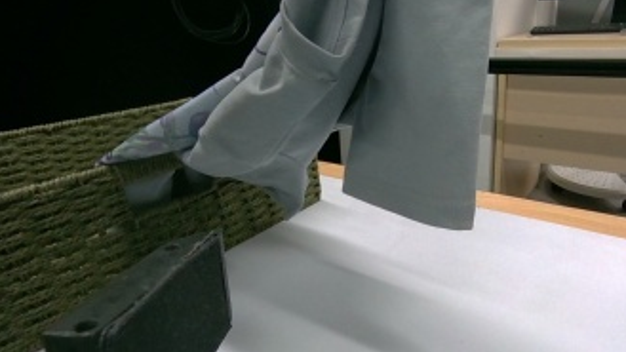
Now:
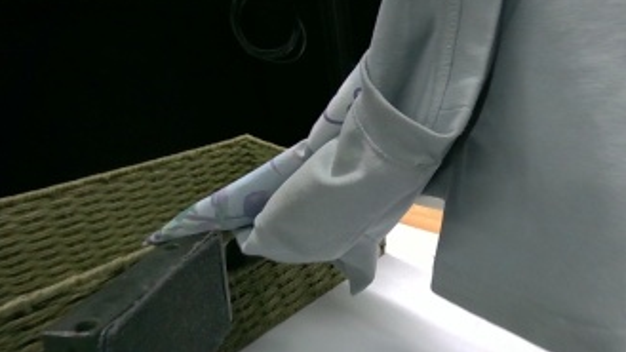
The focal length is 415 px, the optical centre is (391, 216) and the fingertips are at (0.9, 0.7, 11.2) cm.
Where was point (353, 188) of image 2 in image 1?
[275, 97]
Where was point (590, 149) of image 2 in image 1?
[442, 72]
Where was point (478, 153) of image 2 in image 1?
[377, 86]
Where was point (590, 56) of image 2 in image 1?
[440, 6]
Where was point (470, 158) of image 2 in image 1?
[371, 91]
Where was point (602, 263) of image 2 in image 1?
[451, 153]
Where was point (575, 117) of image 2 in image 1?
[432, 49]
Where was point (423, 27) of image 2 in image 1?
out of view
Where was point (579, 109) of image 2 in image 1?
[434, 44]
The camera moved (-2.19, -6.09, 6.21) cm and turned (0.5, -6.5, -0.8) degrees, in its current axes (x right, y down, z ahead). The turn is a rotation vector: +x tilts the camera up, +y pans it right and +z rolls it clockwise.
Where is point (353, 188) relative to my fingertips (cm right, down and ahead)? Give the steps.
Same point in image 1: (275, 97)
Lens distortion: small
Corrected for the turn = (275, 97) rotated by (-0.5, 6.5, 0.8) degrees = (326, 103)
Shift in y = 103 − 188 = -85 px
Pixels from centre = 103 − 216 = -113 px
Depth = (focal length × move down − pixels from centre × move ahead) / shift = (415 × (-6.09) − (-113) × 6.21) / (-85) = (-2527.35 − (-701.73)) / (-85) = -1825.62 / (-85) = 21.5 cm
Right of the camera = (x − centre x) × depth / focal length = (353 − 391) × 21.5 / 415 = -2.0 cm
Down from the camera = (y − centre y) × depth / focal length = (188 − 216) × 21.5 / 415 = -1.5 cm
Offset = (right, down, depth) − fingertips = (-2.0, -1.5, 21.5) − (0.9, 0.7, 11.2) = (-2.9, -2.2, 10.3) cm
Between the fingers? no
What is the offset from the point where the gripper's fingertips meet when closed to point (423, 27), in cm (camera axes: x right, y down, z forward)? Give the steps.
Same point in image 1: out of view, so can't triangulate
Estimated depth ≈ 18.9 cm
Right of the camera = (x − centre x) × depth / focal length = (423 − 391) × 18.9 / 415 = 1.5 cm
Down from the camera = (y − centre y) × depth / focal length = (27 − 216) × 18.9 / 415 = -8.6 cm
Offset = (right, down, depth) − fingertips = (1.5, -8.6, 18.9) − (0.9, 0.7, 11.2) = (0.6, -9.3, 7.7) cm
Between the fingers? no
